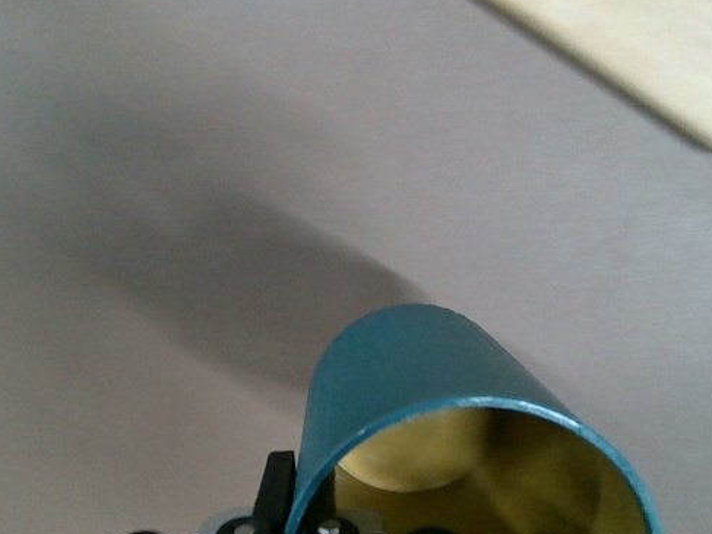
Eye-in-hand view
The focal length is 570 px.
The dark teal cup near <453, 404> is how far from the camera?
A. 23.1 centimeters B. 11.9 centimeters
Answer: B
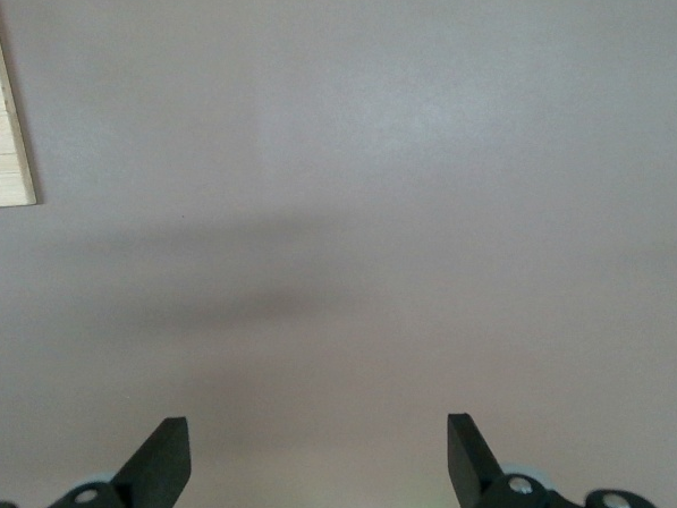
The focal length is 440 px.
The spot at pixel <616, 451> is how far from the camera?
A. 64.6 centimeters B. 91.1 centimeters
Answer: A
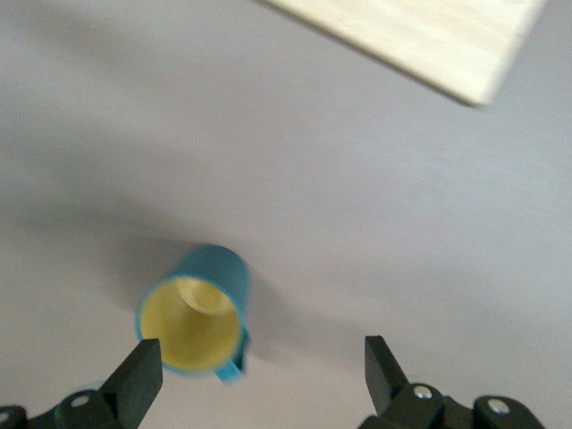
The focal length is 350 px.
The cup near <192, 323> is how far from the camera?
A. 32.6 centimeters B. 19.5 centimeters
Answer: A
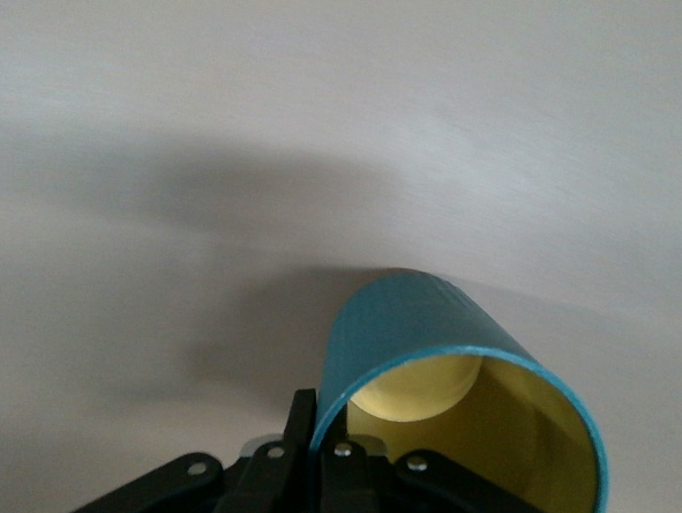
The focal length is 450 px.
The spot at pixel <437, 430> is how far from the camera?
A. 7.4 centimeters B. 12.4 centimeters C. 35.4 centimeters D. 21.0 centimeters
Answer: D
